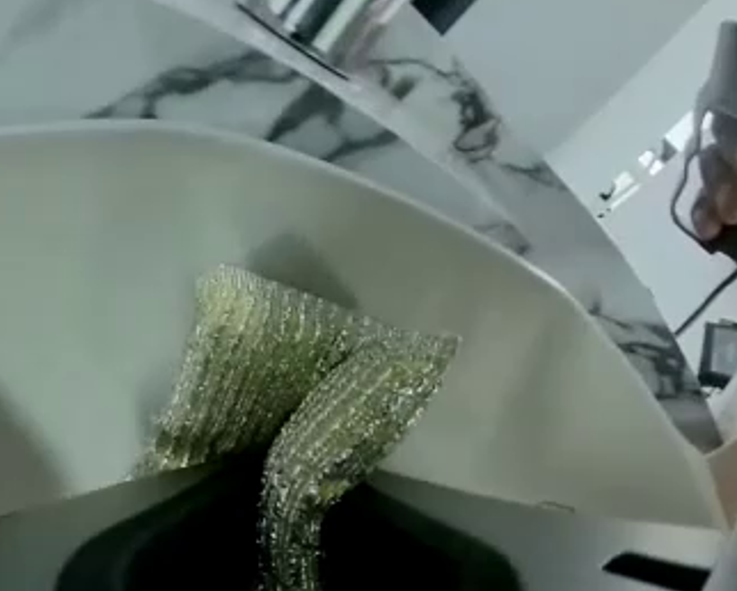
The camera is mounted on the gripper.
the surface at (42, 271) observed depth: 5.6 cm
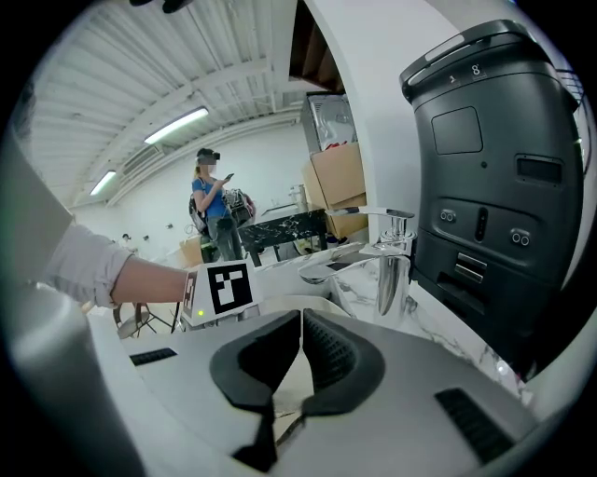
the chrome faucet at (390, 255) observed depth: 14.0 cm
